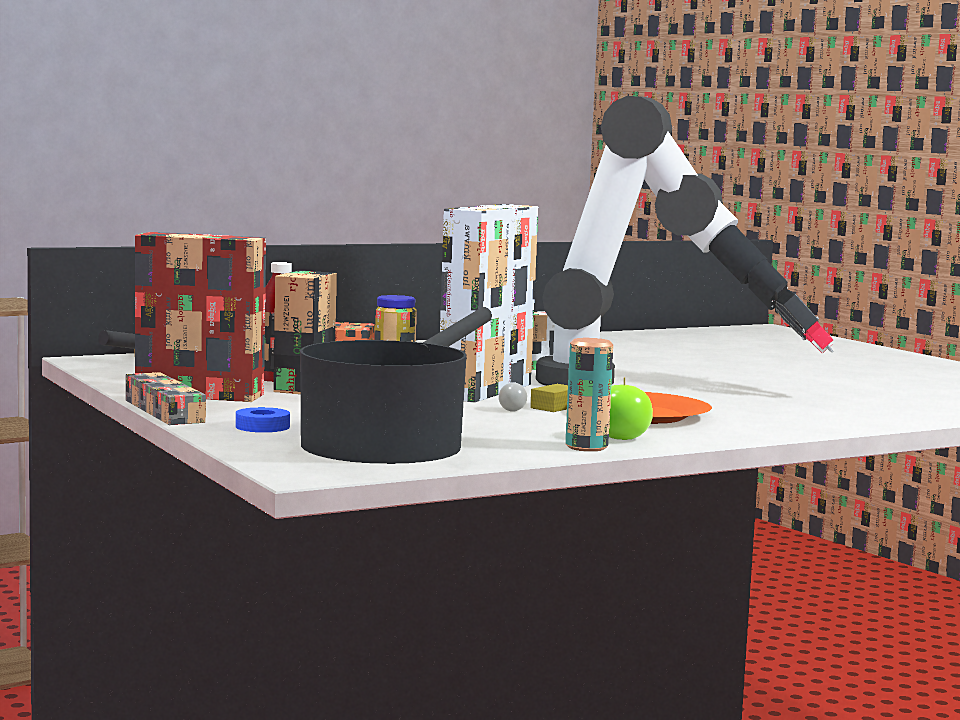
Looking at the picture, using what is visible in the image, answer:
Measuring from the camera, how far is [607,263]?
233.1cm

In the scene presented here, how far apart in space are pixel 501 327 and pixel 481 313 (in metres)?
0.171

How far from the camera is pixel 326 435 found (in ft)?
5.943

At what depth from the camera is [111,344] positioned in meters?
2.245

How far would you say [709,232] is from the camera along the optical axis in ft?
7.611

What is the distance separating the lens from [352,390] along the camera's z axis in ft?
5.859

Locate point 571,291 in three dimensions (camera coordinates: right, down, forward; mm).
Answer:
(136, -102, 2321)

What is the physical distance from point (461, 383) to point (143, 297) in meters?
0.536

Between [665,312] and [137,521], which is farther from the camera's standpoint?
[665,312]

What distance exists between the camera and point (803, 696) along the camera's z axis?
369.6 centimetres

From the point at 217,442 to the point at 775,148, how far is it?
11.916 feet

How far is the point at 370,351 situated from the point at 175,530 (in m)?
0.816

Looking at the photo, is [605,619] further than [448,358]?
Yes

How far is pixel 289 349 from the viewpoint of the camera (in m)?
2.206

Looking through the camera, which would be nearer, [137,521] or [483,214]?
[483,214]

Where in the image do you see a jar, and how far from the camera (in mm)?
(395,318), 2492 mm

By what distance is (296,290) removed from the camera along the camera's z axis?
2.190 meters

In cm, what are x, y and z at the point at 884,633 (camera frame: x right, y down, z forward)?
(108.5, 73.3, 417.9)
